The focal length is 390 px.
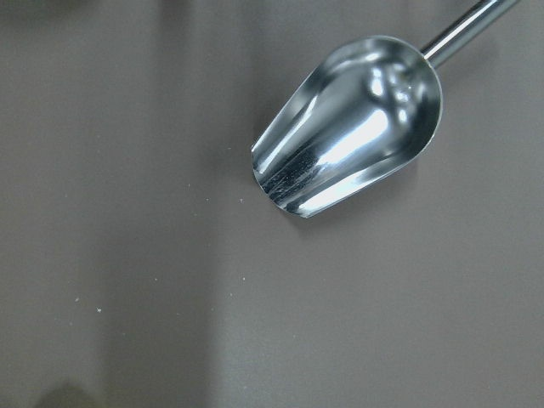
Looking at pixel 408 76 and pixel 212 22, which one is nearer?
pixel 408 76

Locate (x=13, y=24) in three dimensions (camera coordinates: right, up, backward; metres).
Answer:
(-0.210, 0.145, -0.316)

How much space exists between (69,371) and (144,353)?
61 millimetres

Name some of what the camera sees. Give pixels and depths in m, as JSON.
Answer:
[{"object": "shiny steel scoop", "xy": [348, 127], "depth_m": 0.295}]

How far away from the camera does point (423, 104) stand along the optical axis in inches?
11.22

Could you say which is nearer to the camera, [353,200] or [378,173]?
[378,173]

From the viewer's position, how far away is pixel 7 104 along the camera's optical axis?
31.5cm

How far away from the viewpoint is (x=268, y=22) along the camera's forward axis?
1.047 ft

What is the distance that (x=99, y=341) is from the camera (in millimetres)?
313

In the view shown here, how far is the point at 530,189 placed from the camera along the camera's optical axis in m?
0.320

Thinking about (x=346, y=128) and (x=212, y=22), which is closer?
(x=346, y=128)

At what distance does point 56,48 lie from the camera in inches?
12.45

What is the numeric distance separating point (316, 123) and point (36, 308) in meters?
0.264

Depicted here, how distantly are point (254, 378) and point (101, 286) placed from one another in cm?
14.3

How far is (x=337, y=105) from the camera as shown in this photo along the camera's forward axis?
0.960 feet

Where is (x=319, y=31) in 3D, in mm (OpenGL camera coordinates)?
(37, 140, -320)

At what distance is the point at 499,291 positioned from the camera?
0.318 m

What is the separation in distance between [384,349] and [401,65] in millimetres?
220
